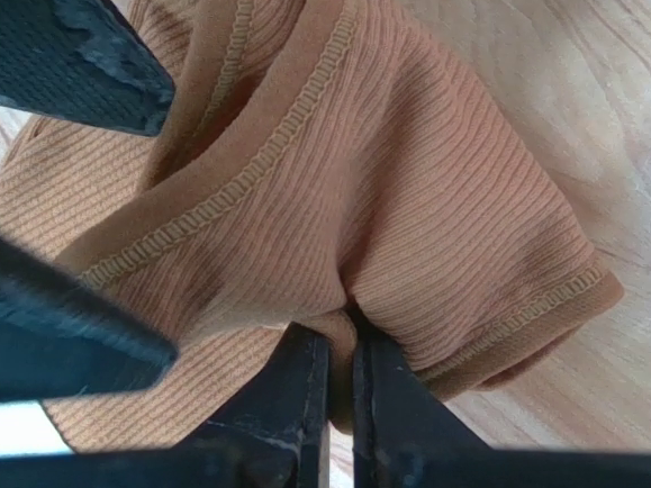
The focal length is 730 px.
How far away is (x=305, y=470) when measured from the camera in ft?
0.238

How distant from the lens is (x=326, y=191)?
0.111 metres

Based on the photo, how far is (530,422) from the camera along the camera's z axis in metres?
0.155

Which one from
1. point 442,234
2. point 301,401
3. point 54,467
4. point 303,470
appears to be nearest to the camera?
point 54,467

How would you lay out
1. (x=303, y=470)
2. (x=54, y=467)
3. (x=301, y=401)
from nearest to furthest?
(x=54, y=467)
(x=303, y=470)
(x=301, y=401)

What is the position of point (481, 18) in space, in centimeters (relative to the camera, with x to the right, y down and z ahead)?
(3.0, -4.3, 13.7)

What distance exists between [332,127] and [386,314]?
34mm

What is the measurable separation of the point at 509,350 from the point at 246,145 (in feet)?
0.203

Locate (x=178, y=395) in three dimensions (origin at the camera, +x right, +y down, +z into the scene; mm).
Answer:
(-31, 32, 153)

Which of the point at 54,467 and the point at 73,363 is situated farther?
the point at 73,363

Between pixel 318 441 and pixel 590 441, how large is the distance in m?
0.090

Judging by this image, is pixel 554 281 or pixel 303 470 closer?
pixel 303 470

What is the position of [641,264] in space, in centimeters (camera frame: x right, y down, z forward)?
(6.2, 0.4, 13.9)

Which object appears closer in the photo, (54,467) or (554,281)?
(54,467)

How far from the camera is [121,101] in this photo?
0.115 metres

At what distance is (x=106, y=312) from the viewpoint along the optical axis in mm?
82

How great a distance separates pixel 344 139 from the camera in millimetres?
110

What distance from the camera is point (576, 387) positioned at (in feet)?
0.492

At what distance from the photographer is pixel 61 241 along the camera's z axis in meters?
0.146

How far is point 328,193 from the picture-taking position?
112 mm

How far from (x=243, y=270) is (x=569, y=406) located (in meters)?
0.083

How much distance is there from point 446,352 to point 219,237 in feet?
0.158

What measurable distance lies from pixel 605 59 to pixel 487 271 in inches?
1.83
